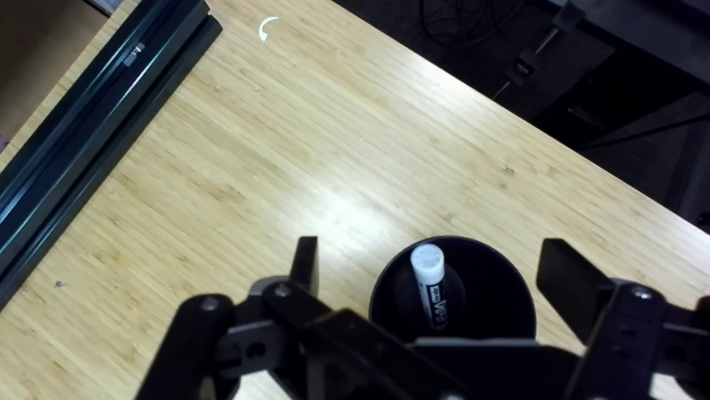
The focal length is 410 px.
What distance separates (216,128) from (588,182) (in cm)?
32.3

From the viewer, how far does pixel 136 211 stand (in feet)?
1.186

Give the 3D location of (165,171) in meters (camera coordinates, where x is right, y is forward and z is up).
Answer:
(-0.169, 0.365, 0.027)

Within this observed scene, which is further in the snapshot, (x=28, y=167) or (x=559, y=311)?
(x=28, y=167)

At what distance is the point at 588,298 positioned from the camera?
0.128m

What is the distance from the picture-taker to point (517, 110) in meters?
1.130

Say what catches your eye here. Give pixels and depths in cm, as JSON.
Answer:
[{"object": "black cup", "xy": [499, 289], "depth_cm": 24.0}]

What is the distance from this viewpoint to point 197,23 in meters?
0.351

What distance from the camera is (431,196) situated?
34.4 centimetres

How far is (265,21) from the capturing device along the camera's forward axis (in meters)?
0.378

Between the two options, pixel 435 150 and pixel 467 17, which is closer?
pixel 435 150

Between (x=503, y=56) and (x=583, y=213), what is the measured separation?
942mm

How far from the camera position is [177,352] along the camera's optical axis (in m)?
0.090

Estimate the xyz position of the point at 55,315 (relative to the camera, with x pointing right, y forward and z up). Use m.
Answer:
(-0.260, 0.354, -0.099)

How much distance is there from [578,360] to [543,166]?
0.284 meters

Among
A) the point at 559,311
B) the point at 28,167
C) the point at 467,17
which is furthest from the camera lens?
the point at 467,17

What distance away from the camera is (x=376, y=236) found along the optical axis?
1.125 ft

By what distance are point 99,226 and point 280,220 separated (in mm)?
164
